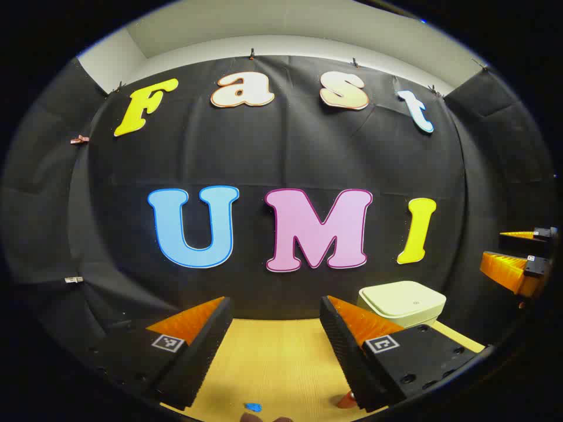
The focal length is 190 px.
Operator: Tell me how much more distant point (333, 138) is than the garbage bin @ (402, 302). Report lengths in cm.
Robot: 24.5cm
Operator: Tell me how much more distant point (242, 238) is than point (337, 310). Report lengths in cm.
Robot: 45.9cm
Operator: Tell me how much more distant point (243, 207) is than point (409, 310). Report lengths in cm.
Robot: 27.2cm
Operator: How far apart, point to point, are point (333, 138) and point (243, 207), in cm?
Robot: 40.4cm
